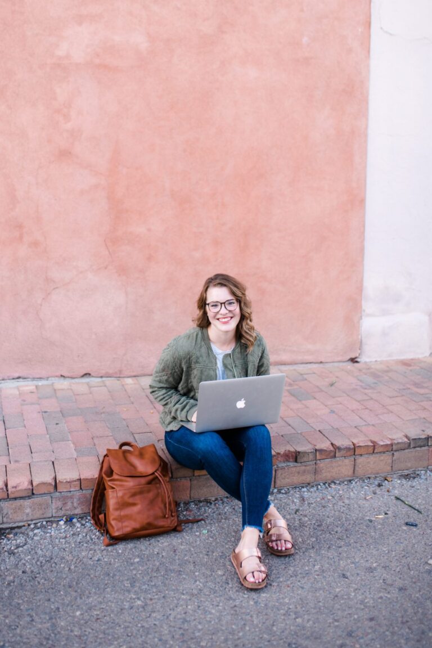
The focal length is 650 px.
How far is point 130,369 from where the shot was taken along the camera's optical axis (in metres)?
5.12

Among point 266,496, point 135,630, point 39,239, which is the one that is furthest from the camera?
point 39,239

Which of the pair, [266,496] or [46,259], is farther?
[46,259]

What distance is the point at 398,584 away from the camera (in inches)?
115

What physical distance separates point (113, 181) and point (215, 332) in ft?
6.53

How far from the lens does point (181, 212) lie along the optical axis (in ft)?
16.5

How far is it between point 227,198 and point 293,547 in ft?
9.34

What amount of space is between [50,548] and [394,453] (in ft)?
6.98

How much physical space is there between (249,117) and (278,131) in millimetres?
269

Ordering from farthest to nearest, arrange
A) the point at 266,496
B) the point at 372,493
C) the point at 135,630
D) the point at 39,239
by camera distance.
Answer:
the point at 39,239 > the point at 372,493 > the point at 266,496 > the point at 135,630

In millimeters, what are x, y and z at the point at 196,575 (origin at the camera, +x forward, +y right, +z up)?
(2982, -90, -1162)

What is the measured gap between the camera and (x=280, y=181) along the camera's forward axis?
5.21m

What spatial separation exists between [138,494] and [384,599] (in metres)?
1.24

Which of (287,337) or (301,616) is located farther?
(287,337)

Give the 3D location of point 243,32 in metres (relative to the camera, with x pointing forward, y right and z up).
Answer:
(4.92, 0.21, 2.22)

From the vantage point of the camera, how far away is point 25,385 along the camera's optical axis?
16.0 feet

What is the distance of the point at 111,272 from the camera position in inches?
195

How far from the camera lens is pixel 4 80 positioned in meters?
4.54

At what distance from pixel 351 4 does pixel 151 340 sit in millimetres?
3106

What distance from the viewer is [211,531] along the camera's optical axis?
3354 millimetres

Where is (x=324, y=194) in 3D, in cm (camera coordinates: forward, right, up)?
(533, 89, 107)

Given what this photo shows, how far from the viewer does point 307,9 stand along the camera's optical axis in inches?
198

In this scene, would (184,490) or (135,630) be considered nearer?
(135,630)
